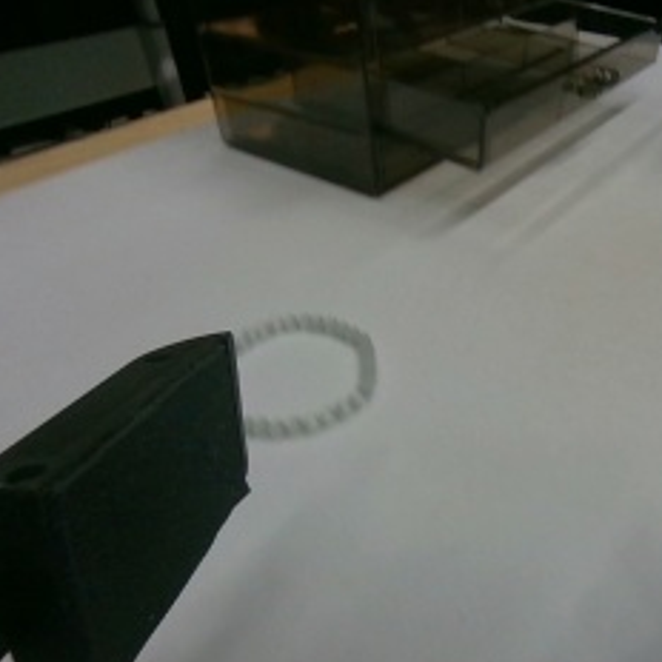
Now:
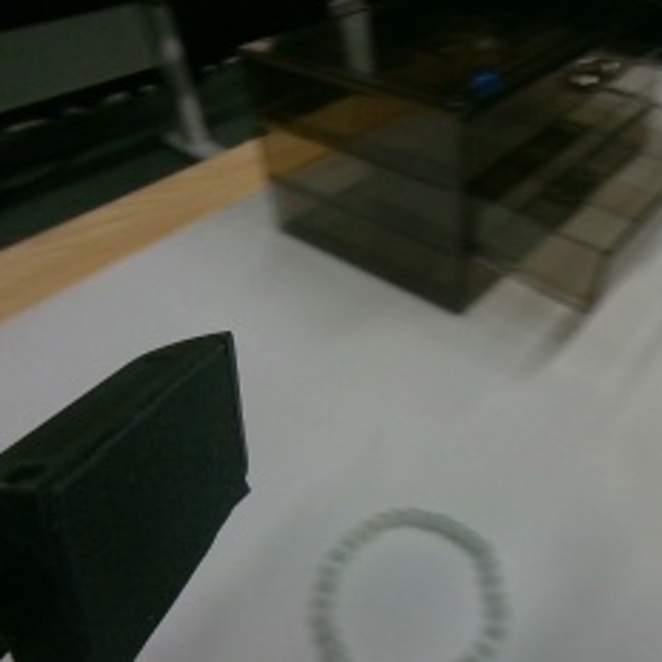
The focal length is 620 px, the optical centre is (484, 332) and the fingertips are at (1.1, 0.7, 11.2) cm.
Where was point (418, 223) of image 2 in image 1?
[335, 111]
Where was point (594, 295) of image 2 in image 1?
[485, 156]
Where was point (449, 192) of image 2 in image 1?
[356, 73]
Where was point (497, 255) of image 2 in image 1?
[404, 134]
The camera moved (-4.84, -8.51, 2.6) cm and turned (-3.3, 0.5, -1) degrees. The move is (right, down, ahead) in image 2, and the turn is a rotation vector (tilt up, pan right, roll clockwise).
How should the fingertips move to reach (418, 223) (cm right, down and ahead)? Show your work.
Same point in image 1: (335, 111)
Lens distortion: small
Without the rotation = (335, 111) rotated by (3.3, -0.5, 1) degrees = (330, 67)
Shift in y = 67 − 223 = -156 px
Pixels from centre = 67 − 332 = -265 px
Depth = (focal length × move down − pixels from centre × move ahead) ÷ shift = (620 × (-8.51) − (-265) × 2.6) ÷ (-156) = (-5276.2 − (-689)) ÷ (-156) = -4587.2 ÷ (-156) = 29.4 cm
Right of the camera = (x − centre x) × depth ÷ focal length = (418 − 484) × 29.4 ÷ 620 = -3.1 cm
Down from the camera = (y − centre y) × depth ÷ focal length = (223 − 332) × 29.4 ÷ 620 = -5.2 cm
From the fingertips = (right, down, depth) − fingertips = (-3.1, -5.2, 29.4) − (1.1, 0.7, 11.2) = (-4.2, -5.9, 18.2) cm
Would closing now pinch that exact spot? no
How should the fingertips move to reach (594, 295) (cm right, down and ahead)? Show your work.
Same point in image 1: (485, 156)
Lens distortion: small
Without the rotation = (485, 156) rotated by (3.3, -0.5, 1) degrees = (483, 117)
Shift in y = 117 − 295 = -178 px
Pixels from centre = 117 − 332 = -215 px
Depth = (focal length × move down − pixels from centre × move ahead) ÷ shift = (620 × (-8.51) − (-215) × 2.6) ÷ (-178) = (-5276.2 − (-559)) ÷ (-178) = -4717.2 ÷ (-178) = 26.5 cm
Right of the camera = (x − centre x) × depth ÷ focal length = (594 − 484) × 26.5 ÷ 620 = 4.7 cm
Down from the camera = (y − centre y) × depth ÷ focal length = (295 − 332) × 26.5 ÷ 620 = -1.6 cm
From the fingertips = (right, down, depth) − fingertips = (4.7, -1.6, 26.5) − (1.1, 0.7, 11.2) = (3.6, -2.3, 15.3) cm
Would closing now pinch that exact spot? no
